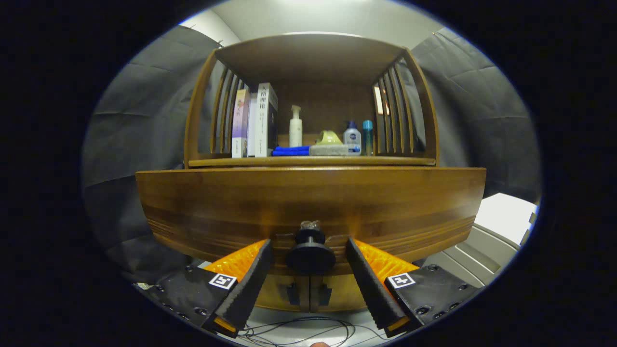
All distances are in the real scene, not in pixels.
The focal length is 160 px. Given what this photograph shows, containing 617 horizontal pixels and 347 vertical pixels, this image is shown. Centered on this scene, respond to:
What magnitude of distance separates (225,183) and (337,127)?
1.804 ft

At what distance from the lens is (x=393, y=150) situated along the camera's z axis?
46.7 centimetres

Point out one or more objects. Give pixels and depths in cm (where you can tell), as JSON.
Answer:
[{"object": "white pump bottle", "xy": [295, 126], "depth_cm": 49.6}, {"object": "slim teal bottle", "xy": [368, 137], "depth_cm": 51.7}, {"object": "countertop", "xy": [405, 162], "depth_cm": 26.8}, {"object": "drawer knob", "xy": [310, 254]}, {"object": "grey sponge-like block", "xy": [328, 150], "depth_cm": 29.1}, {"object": "dark-stained wooden cabinet", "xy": [159, 226]}]

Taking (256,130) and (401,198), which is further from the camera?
(256,130)

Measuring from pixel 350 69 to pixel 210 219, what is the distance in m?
0.636

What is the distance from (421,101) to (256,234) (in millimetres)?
444

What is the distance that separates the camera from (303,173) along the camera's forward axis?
137 millimetres

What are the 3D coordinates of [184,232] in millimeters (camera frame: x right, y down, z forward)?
(-173, 82, 150)

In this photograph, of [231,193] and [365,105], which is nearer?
[231,193]

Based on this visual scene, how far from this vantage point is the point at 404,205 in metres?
0.144

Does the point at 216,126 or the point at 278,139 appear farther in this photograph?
the point at 278,139

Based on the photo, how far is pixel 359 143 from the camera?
1.709ft

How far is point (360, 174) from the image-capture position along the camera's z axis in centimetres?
13.8

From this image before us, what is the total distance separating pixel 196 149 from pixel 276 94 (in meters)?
0.456

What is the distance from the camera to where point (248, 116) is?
421 millimetres

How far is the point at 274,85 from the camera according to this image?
562 mm

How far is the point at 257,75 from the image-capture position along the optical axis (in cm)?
45.9

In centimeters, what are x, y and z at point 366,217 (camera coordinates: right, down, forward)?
(5.2, 4.2, 14.5)
